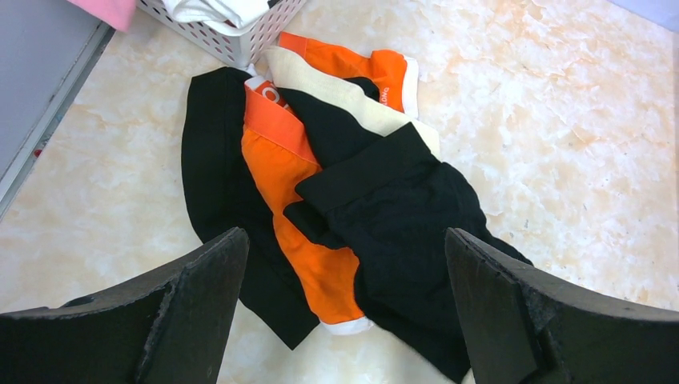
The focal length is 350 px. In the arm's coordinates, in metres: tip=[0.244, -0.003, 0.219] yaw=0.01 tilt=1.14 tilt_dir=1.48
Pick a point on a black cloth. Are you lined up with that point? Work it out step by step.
Black cloth: pixel (390, 195)
Spot straight below the gripper: (306, 260)
Gap right in the image ≈ 0.067 m
Gap up in the image ≈ 0.053 m
Image right, in the arm's axes = (cos(yaw), sin(yaw)) = (cos(0.01), sin(0.01)) = (1.000, 0.010)
Image up, in the arm's axes = (-sin(yaw), cos(yaw)) = (-0.010, 1.000)
Move = gap right · image right + gap up · image up = 0.067 · (1.000, 0.010) + 0.053 · (-0.010, 1.000) = (0.066, 0.054) m
Goal = tip + move = (0.244, -0.003) + (0.066, 0.054) = (0.310, 0.051) m
Distance to move = √(0.066² + 0.054²) = 0.085 m
Lined up (within 0.02 m)? 0.085 ≥ 0.02, so no
